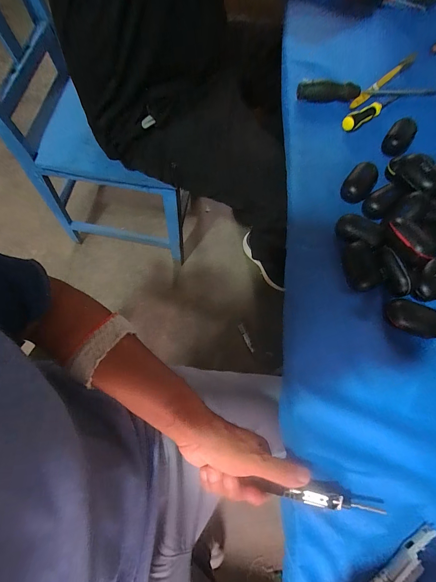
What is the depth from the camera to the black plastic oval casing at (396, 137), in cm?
46.4
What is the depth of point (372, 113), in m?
0.48
